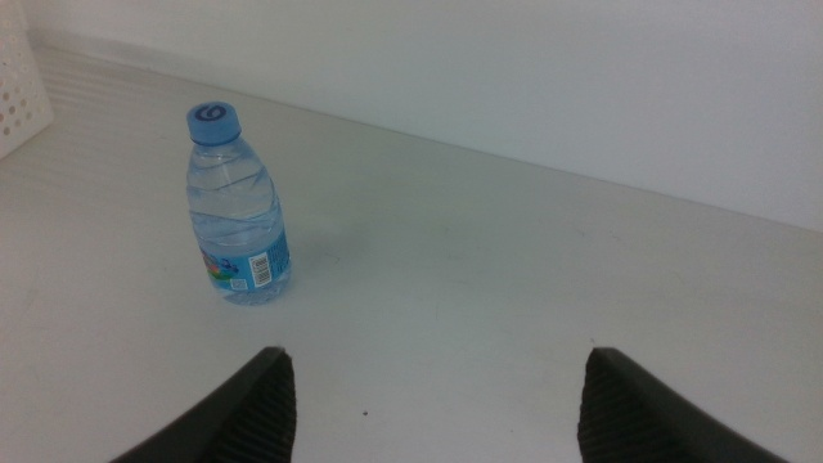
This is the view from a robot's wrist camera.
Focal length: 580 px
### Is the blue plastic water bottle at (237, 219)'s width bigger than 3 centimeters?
Yes.

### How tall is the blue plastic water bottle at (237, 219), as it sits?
It stands 16.8 centimeters high.

